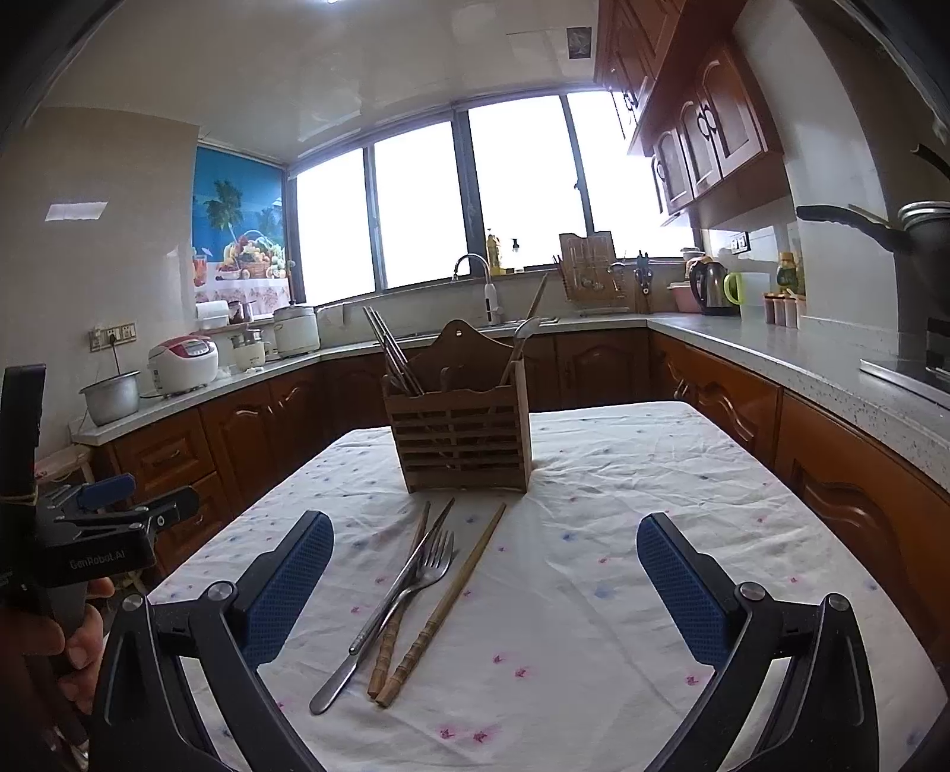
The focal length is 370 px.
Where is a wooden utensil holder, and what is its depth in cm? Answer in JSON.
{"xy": [466, 437], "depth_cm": 38.1}
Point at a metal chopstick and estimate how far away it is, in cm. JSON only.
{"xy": [437, 526], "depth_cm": 33.4}
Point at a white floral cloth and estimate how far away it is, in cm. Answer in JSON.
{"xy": [624, 505], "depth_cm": 32.2}
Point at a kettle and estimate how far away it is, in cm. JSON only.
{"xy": [710, 288], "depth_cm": 121.9}
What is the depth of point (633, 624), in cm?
18.8
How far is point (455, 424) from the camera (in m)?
0.381
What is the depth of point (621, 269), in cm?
153.2
